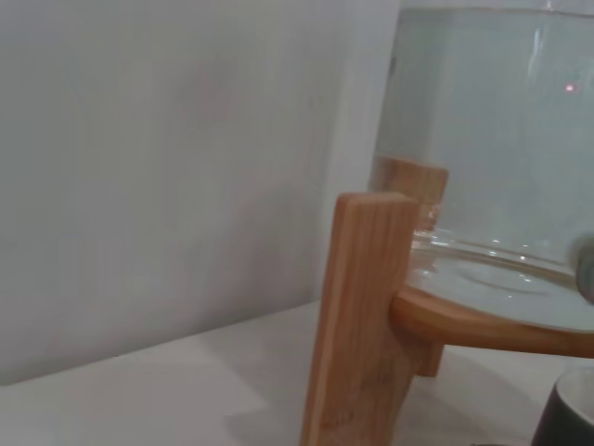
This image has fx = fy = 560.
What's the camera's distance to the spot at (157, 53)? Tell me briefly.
Close to 32.5 centimeters.
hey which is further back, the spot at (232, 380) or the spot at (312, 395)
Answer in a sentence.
The spot at (232, 380) is deeper.
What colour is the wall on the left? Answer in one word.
Grey
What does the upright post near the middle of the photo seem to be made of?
It seems to be made of wood.
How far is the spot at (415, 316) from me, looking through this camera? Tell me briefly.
Roughly 23.3 centimeters from the viewpoint.
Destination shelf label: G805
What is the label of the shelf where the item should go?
Shelf G805
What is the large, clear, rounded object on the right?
It is a clear container, like a glass drink dispenser or jar.
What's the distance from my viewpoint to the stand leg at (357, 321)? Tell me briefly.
Approximately 23.6 centimeters.
